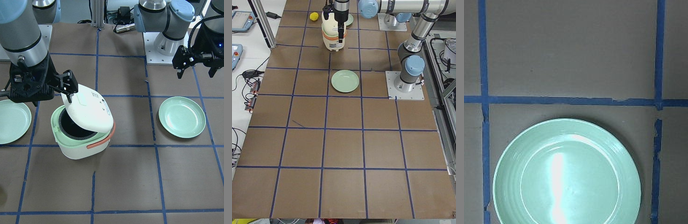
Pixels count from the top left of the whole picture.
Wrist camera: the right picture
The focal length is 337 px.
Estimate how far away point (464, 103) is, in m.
0.477
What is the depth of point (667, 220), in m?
0.483
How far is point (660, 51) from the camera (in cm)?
45.3
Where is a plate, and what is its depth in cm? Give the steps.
Location: (565, 189)
Opposite edges: (493, 191), (641, 191)
Apparent size = 641 - 493 = 148 px
Physical size: about 20.6 cm
Distance from the camera = focal length * physical size / apparent size = 337 * 20.6 / 148 = 46.9 cm
